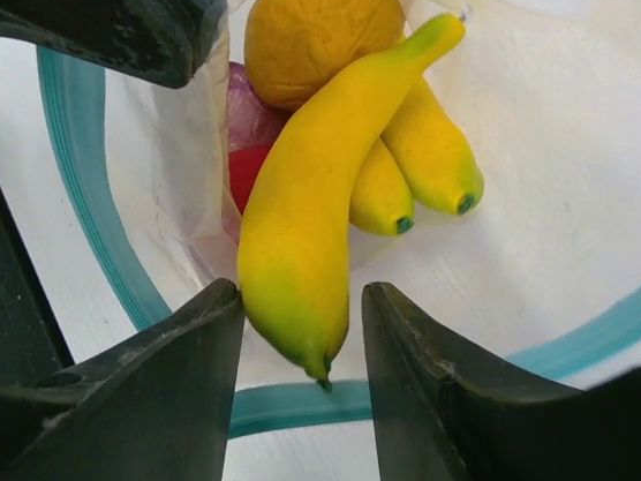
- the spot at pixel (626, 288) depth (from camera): 271 millimetres
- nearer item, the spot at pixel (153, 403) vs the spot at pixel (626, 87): The spot at pixel (153, 403)
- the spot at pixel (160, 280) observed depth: 303 millimetres
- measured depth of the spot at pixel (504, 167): 290 millimetres
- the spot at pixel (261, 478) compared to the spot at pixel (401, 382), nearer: The spot at pixel (401, 382)
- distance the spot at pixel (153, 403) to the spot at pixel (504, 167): 263 millimetres
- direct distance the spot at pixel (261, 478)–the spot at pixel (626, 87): 307 millimetres
